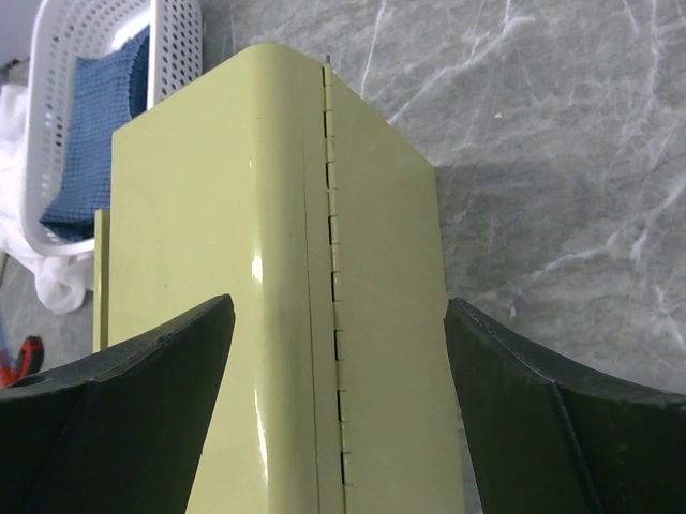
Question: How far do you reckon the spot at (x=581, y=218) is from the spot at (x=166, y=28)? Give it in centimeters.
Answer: 43.1

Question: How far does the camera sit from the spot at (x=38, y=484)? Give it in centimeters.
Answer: 6.3

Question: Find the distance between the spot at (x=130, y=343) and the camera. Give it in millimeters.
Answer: 99

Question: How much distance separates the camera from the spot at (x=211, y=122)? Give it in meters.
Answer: 0.194

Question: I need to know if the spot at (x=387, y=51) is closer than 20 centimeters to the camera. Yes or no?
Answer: No

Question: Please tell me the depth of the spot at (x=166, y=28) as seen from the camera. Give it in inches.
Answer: 16.9

